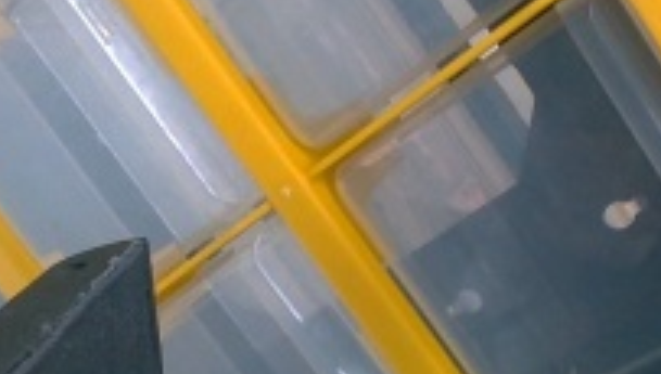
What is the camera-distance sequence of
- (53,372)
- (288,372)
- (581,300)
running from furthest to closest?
(288,372) > (581,300) > (53,372)

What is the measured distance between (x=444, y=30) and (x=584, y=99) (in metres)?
0.035

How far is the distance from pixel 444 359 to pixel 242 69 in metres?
0.090

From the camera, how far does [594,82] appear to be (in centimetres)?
15.0

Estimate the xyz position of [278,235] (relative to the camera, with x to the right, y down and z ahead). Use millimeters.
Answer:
(-13, 13, 183)

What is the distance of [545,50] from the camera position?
0.153m

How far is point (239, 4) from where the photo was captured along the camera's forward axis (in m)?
0.178

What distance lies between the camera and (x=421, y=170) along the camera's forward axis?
0.173 meters

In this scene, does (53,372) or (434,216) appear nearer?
(53,372)

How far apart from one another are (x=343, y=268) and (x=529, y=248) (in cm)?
4.7

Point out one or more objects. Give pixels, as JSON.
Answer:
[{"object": "clear drawer fronts", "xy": [551, 242]}]

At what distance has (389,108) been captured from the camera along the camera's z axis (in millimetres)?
168

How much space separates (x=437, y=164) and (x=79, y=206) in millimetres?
107

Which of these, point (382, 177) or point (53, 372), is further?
point (382, 177)

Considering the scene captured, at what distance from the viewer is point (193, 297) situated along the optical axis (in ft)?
0.666

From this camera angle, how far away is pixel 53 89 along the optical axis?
20.4cm

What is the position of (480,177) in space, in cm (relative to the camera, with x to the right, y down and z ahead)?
(3.6, -0.2, 16.8)

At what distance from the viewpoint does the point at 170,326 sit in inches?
8.25
